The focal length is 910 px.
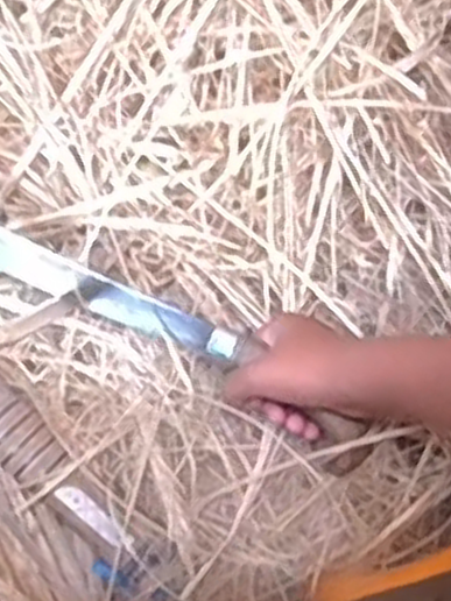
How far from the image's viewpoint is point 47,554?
0.735 metres

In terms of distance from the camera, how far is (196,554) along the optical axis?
2.353ft

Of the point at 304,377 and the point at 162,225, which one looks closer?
the point at 304,377

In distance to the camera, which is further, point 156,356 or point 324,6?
point 156,356

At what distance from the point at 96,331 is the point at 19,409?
0.087m

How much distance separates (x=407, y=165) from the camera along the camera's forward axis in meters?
0.669

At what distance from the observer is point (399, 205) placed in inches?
26.52

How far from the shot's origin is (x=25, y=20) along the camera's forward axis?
75.7 cm

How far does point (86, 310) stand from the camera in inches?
28.63

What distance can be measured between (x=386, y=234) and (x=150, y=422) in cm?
23.8

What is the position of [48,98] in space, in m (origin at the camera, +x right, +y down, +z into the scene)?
(-0.144, -0.166, 0.746)

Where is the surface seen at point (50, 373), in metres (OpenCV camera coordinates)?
(-0.140, 0.058, 0.752)

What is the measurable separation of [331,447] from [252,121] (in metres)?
0.257

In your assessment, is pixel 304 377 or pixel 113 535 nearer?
pixel 304 377

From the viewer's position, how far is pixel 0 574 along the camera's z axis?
2.421 ft

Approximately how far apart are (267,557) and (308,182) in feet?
0.932

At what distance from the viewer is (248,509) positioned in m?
0.706

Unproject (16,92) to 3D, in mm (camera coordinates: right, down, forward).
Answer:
(-176, -176, 773)

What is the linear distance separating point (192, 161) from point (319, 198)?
0.107m

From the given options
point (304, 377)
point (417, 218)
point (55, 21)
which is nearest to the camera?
point (304, 377)

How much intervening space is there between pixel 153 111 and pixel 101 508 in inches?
12.49

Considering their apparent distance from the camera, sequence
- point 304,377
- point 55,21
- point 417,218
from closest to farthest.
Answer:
point 304,377, point 417,218, point 55,21

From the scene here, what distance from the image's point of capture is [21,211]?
794 millimetres
